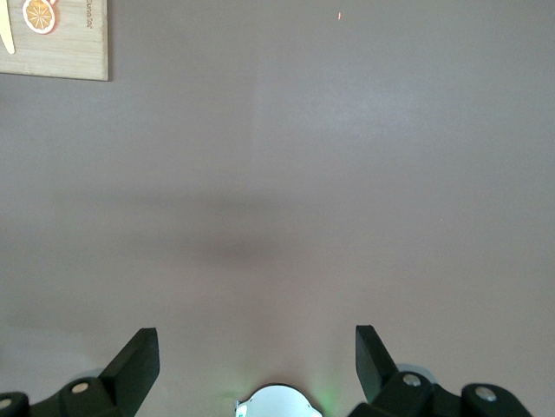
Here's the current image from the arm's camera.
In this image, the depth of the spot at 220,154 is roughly 63.7 cm.
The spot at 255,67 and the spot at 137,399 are 58.0 cm apart.
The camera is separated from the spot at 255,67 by 60.4 cm.
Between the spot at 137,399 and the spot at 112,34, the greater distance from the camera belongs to the spot at 112,34.
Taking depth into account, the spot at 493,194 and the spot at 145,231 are 67.6 cm apart.
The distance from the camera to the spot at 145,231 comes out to 67.5 cm.
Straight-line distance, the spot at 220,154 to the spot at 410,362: 57.5 cm.
